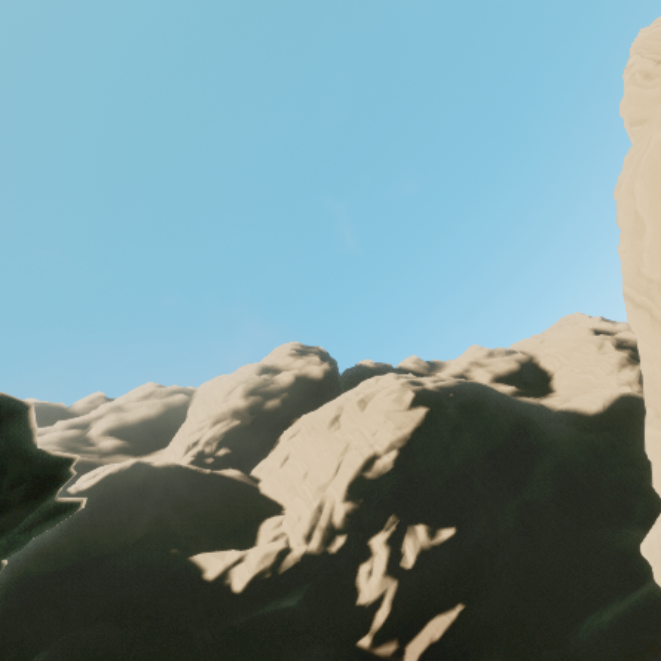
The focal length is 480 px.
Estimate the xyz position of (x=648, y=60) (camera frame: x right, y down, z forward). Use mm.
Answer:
(24340, -20651, 32952)

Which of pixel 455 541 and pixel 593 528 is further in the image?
pixel 593 528

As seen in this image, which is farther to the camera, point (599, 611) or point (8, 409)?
point (599, 611)

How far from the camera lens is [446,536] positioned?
148 ft

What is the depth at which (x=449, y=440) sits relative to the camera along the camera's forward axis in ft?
180

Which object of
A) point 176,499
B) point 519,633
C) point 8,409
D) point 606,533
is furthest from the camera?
point 176,499

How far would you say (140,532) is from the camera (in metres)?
57.9

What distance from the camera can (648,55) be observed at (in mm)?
33215

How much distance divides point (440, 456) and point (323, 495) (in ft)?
44.6

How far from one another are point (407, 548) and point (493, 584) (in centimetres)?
841

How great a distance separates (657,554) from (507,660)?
20.4 m

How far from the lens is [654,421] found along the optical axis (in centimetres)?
2631

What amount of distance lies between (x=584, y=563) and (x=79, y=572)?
49.3 meters

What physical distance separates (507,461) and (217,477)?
35236mm

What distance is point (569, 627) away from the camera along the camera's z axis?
40.8m

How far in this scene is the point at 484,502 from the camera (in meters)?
49.5

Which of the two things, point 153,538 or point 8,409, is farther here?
point 153,538

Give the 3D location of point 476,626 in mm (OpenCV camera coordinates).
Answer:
(13112, 25987, 42527)

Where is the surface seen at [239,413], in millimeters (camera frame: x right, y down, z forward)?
(-12745, 11932, 71928)

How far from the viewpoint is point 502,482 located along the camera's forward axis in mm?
52978

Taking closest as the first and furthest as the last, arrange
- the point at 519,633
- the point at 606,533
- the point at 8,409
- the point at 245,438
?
the point at 8,409, the point at 519,633, the point at 606,533, the point at 245,438

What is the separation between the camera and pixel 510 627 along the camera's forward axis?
139 ft

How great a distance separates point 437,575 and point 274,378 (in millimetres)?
44054
